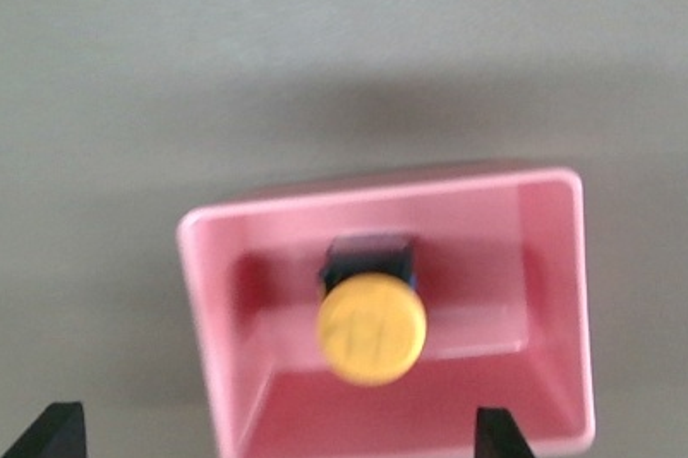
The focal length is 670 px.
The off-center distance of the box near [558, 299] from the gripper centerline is 10.7 cm right.
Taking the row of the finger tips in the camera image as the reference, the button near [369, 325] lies above it.
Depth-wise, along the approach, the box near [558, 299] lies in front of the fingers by 11.2 cm.
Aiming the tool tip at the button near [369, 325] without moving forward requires 2.6 cm right and 0.0 cm up.
